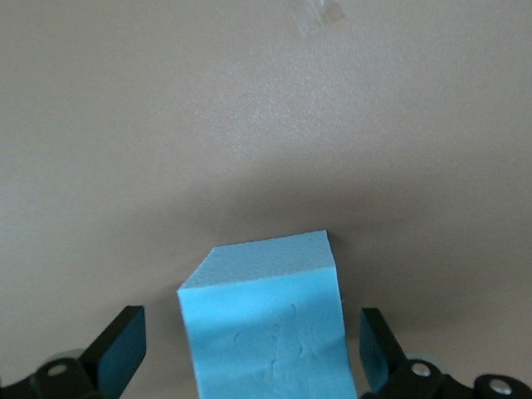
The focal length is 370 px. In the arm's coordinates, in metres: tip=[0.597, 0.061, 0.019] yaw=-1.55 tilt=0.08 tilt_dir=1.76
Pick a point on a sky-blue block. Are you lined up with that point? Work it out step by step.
Sky-blue block: pixel (262, 314)
Going straight down, the gripper lands at: (254, 315)
Gap right in the image ≈ 0.007 m
Gap up in the image ≈ 0.018 m
Image right, in the arm's axes = (cos(yaw), sin(yaw)) = (cos(-1.55), sin(-1.55)) = (0.021, -1.000)
Image up, in the arm's axes = (-sin(yaw), cos(yaw)) = (1.000, 0.021)
Move = gap right * image right + gap up * image up = 0.007 * (0.021, -1.000) + 0.018 * (1.000, 0.021) = (0.018, -0.007) m
New position = tip + move = (0.597, 0.061) + (0.018, -0.007) = (0.615, 0.054) m
Length of the move = sqrt(0.018^2 + (-0.007)^2) = 0.019 m
Lined up (within 0.02 m)? 0.019 < 0.02, so yes
